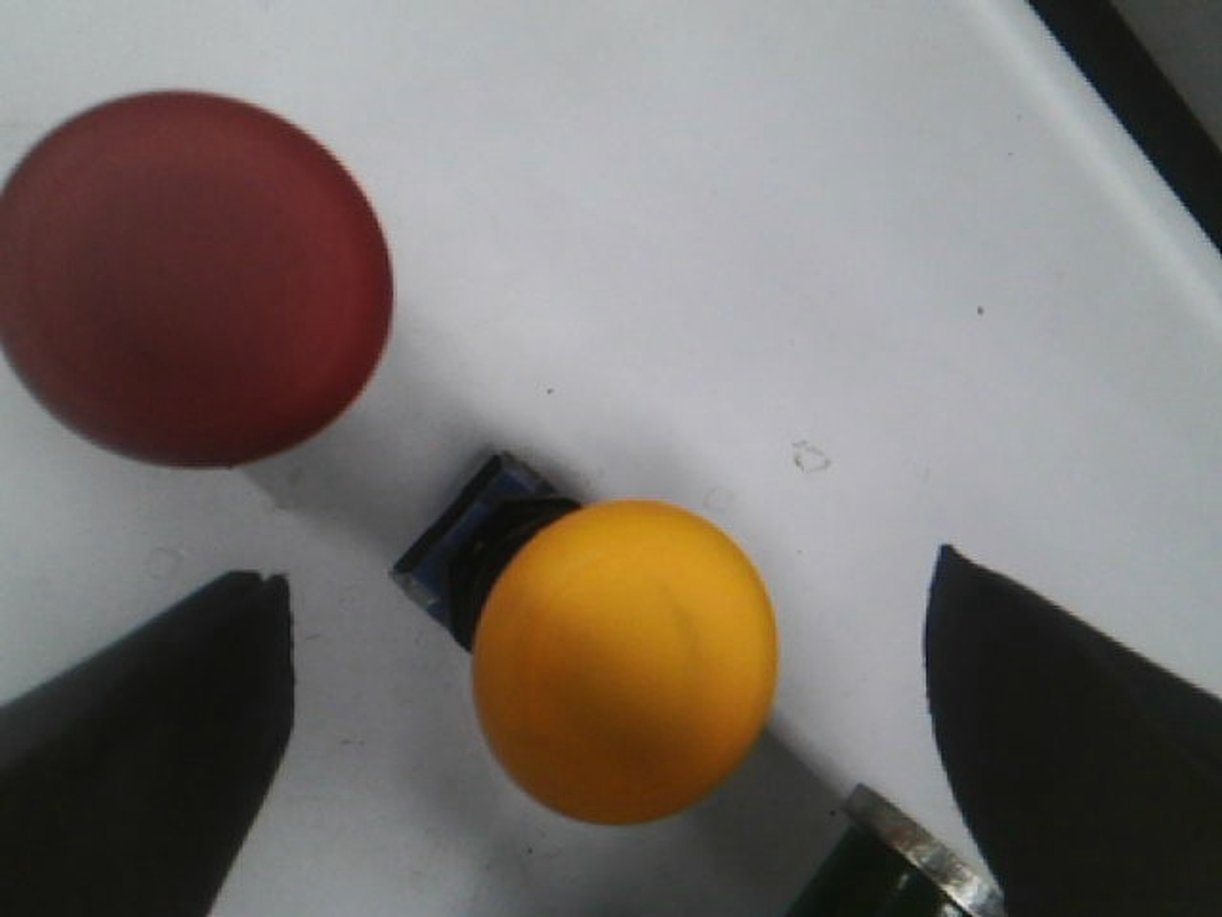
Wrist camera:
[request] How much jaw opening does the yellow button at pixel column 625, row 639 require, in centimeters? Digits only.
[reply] 3.7
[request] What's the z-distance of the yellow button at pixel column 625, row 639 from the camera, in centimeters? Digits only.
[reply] 11.0
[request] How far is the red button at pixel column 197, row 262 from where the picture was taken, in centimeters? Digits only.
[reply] 9.5
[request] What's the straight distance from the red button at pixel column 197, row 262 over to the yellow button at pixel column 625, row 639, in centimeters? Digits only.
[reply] 6.1
